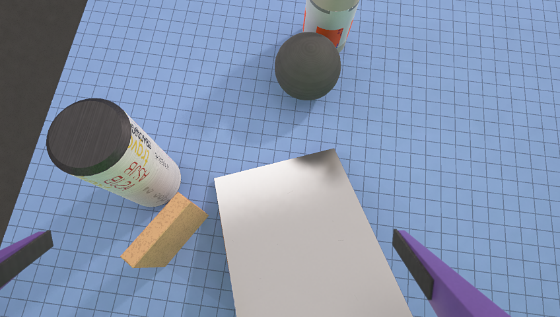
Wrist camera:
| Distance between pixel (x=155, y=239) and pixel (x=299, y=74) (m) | 0.19 |
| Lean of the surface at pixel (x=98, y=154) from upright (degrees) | 90 |
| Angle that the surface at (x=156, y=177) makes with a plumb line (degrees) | 0 |
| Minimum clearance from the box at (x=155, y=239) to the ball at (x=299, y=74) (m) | 0.14 |
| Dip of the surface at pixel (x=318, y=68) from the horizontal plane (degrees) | 36 |
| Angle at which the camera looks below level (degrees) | 73 |
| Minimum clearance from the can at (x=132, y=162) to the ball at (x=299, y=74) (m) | 0.13 |
